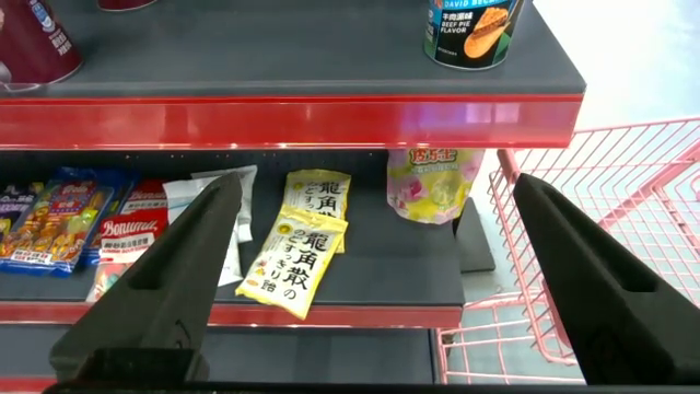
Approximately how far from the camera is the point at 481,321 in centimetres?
105.3

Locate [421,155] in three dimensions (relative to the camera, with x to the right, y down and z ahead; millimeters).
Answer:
(123, -74, 599)

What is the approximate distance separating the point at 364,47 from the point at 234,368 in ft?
2.873

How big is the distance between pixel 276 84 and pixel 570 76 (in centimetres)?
21.3

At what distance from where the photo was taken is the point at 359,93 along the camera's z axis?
0.257 metres

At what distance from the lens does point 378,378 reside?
0.876 m

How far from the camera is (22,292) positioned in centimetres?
61.9

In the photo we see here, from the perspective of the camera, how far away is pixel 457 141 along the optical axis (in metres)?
0.271

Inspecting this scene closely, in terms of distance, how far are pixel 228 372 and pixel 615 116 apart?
6.176ft

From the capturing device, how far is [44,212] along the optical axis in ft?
2.233

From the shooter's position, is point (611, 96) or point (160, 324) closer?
point (160, 324)

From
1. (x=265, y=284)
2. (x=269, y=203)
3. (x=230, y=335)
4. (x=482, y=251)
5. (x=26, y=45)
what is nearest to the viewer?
(x=26, y=45)

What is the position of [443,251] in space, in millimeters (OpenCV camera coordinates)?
(176, 93, 661)

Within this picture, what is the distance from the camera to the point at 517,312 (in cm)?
106.7

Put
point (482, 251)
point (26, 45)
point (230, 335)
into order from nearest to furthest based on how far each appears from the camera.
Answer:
1. point (26, 45)
2. point (230, 335)
3. point (482, 251)

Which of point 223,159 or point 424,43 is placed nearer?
point 424,43

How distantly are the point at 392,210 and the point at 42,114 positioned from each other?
0.546m

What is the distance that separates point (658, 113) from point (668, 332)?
6.977 feet

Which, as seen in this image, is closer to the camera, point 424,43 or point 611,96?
point 424,43

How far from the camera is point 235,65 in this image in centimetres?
28.2

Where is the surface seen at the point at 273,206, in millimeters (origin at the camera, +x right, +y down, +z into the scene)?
(-146, 11, 712)

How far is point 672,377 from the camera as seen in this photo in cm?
6.2

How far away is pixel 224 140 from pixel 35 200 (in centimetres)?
67.0
